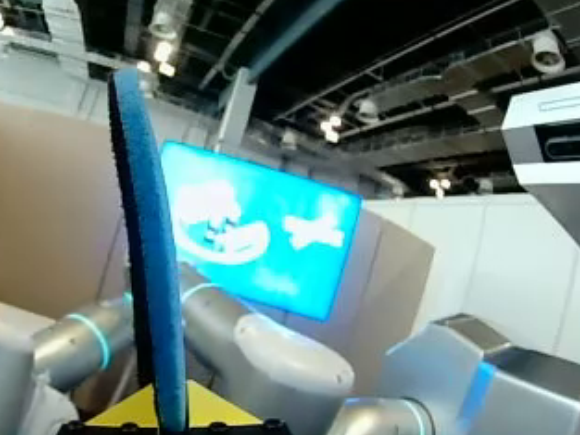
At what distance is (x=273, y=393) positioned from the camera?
34.0 centimetres

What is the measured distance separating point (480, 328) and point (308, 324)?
1.890 m

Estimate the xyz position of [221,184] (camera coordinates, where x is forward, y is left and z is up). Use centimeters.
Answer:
(188.6, 33.1, 16.3)

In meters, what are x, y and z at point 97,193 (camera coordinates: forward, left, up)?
(2.091, 1.116, 0.150)

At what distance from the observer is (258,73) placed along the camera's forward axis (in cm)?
610.6

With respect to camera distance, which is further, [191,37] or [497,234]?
[191,37]

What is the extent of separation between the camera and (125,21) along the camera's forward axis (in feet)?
18.826

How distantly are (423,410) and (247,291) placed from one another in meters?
1.489

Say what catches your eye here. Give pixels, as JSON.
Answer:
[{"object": "insole", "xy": [147, 261]}]

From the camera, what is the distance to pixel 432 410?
1.548 ft

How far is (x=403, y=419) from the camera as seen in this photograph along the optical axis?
0.449 m

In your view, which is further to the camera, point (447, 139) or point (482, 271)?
point (447, 139)

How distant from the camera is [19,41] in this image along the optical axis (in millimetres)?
5593

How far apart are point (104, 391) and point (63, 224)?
103.5 centimetres

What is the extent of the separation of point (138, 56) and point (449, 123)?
5.838 metres

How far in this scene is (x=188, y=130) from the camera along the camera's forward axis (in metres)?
7.498

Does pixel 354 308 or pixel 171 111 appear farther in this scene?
pixel 171 111

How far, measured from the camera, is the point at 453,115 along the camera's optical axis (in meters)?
6.285
